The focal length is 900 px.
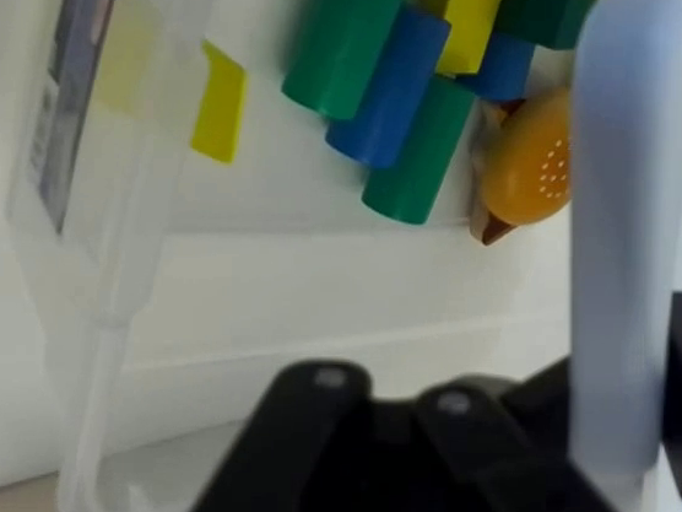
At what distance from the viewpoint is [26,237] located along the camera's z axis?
323 mm

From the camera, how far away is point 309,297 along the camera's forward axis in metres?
0.422

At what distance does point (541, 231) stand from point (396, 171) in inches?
5.94

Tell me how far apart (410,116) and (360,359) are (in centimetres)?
15.4

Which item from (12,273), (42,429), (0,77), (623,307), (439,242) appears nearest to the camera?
(623,307)

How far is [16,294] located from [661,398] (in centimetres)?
25.4

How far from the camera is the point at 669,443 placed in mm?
141

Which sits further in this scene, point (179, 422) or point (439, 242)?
point (439, 242)

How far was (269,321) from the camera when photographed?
16.27 inches

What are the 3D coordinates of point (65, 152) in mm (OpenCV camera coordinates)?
(-89, -34, 313)

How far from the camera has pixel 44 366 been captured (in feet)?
1.168

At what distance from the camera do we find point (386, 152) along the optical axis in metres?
0.360

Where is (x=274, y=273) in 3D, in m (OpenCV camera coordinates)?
(-0.028, 0.007, 0.400)

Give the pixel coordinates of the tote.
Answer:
(106, 346)

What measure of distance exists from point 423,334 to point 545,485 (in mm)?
397

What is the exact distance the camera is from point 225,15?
32.2 cm

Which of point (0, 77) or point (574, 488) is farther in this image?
point (0, 77)

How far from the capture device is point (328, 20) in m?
0.330
